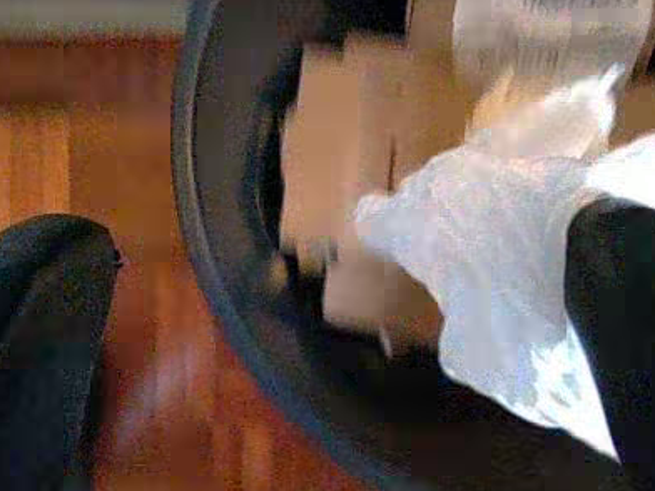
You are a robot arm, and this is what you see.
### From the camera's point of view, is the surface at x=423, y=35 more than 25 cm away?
Yes.

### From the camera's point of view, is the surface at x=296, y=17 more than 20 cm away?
Yes.

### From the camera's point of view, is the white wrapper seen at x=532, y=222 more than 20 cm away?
No.

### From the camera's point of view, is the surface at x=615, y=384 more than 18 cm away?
No.

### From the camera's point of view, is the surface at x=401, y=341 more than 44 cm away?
No.

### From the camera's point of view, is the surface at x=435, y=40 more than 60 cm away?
No.

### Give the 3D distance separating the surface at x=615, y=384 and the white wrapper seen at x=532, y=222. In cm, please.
Approximately 3.0 cm.

